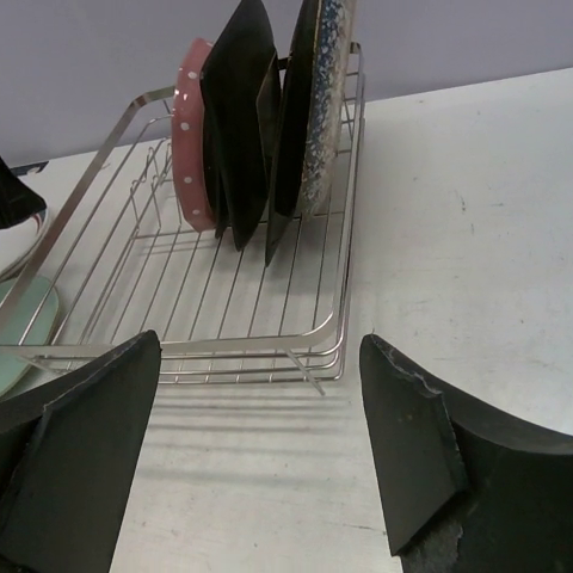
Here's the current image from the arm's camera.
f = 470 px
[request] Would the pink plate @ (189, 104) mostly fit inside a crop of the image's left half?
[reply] yes
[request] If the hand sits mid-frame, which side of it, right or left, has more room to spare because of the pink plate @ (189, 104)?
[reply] right
